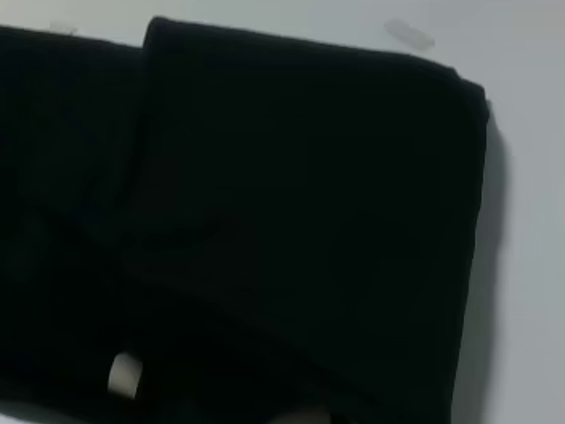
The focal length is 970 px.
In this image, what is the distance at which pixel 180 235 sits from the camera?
43.1 cm

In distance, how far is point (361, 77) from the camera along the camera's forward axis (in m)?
0.496

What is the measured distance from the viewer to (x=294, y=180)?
1.484 ft

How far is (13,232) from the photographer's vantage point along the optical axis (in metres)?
0.444

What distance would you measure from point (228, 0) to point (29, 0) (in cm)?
12.7

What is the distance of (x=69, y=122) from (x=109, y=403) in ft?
0.503

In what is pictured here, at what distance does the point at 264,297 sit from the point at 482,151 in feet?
0.480

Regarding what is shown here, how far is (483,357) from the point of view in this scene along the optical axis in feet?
1.435

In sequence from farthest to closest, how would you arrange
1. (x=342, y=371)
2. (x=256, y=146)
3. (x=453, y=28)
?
(x=453, y=28) > (x=256, y=146) > (x=342, y=371)

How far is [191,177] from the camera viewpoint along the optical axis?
17.84 inches

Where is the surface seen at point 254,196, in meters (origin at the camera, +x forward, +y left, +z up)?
(0.445, 0.013, 0.007)

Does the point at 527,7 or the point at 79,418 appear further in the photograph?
the point at 527,7

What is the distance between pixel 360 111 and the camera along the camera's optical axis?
1.581 feet

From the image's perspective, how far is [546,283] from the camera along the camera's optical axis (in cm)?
46.2

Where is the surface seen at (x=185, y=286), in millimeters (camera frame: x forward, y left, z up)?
(415, 41, -32)

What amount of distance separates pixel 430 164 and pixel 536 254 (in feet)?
0.216

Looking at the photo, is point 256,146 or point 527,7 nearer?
point 256,146

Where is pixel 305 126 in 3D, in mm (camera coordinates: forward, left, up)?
(475, -11, 42)

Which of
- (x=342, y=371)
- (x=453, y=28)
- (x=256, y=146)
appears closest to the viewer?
(x=342, y=371)

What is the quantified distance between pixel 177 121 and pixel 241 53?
0.187ft

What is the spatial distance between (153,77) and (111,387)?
164mm

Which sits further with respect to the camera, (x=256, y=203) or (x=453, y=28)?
(x=453, y=28)

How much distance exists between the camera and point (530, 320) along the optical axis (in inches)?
17.68
